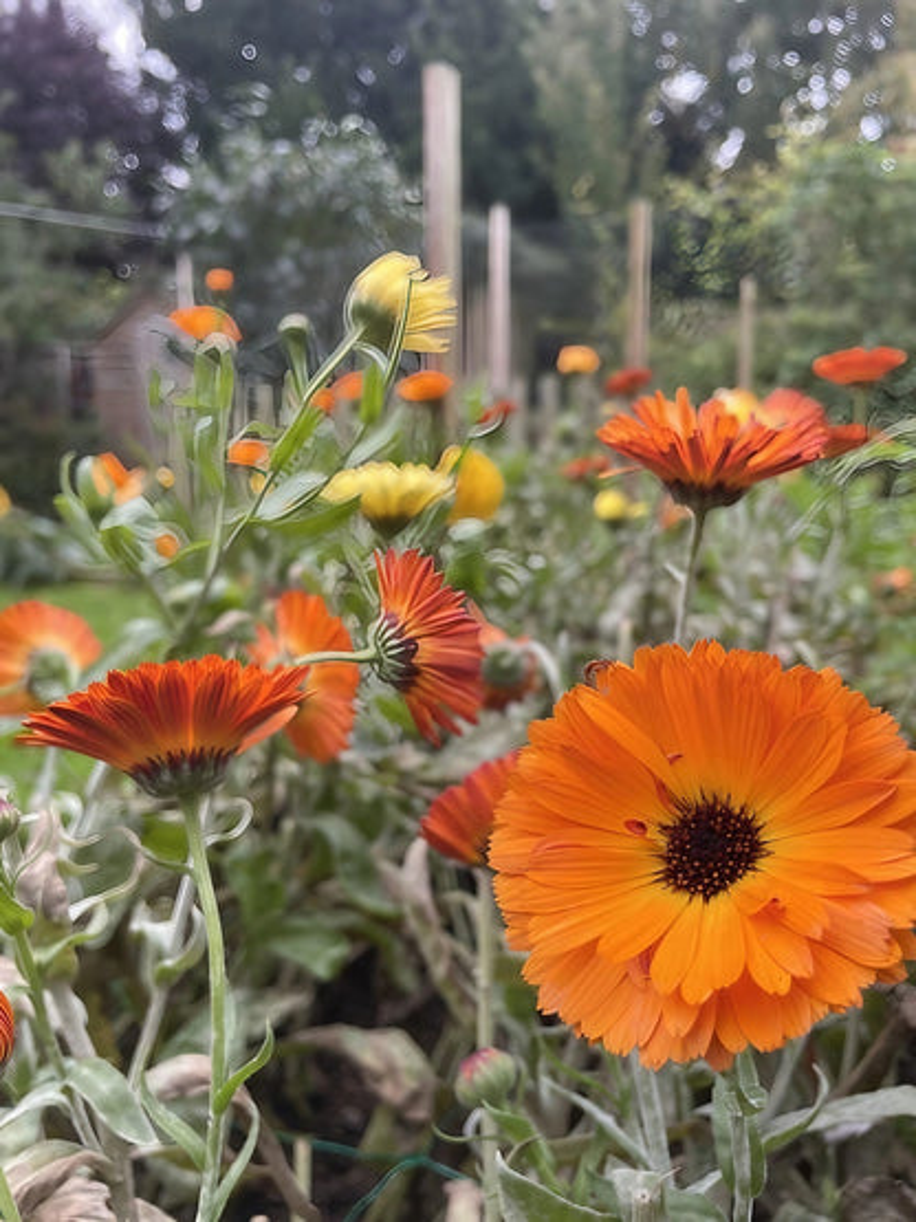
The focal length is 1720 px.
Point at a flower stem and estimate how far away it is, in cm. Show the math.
Position in the image: (216, 1009)
Edge pixels: (203, 798), (216, 1220)
Size in the image = sqrt((216 - 203)**2 + (1220 - 798)**2) = 422 px
Physical size ~ 11.3 cm
Distance from the camera = focal length * physical size / size in the image = 1720 * 11.3 / 422 = 46.1 cm
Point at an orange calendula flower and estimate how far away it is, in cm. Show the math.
Position in the image: (172, 721)
Edge pixels: (18, 740), (304, 696)
Size in the image = sqrt((304 - 18)**2 + (740 - 696)**2) = 289 px
Physical size ~ 7.5 cm
Distance from the camera = focal length * physical size / size in the image = 1720 * 7.5 / 289 = 44.6 cm
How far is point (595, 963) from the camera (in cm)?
42.4
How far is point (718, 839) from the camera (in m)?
0.446
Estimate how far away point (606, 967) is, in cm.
42.2
